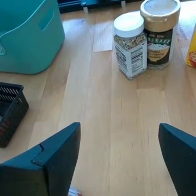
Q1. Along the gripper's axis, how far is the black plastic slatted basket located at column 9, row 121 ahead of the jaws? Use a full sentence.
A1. Counting only the direction the gripper points, the black plastic slatted basket located at column 9, row 121 is ahead of the jaw tips by 16.3 cm.

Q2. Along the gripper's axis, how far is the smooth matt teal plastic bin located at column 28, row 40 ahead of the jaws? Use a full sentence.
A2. Counting only the direction the gripper points, the smooth matt teal plastic bin located at column 28, row 40 is ahead of the jaw tips by 24.0 cm.

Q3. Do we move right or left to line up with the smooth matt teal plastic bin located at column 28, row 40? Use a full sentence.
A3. Horizontally, the smooth matt teal plastic bin located at column 28, row 40 is offset from the gripper to the left.

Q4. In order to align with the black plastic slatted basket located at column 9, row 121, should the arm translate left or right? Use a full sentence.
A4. To reach the black plastic slatted basket located at column 9, row 121, the hand has to go left.

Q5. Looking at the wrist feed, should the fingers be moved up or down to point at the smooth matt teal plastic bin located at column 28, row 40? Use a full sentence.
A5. Going by the hand-eye camera, the hand must shift toward the smooth matt teal plastic bin located at column 28, row 40 up.

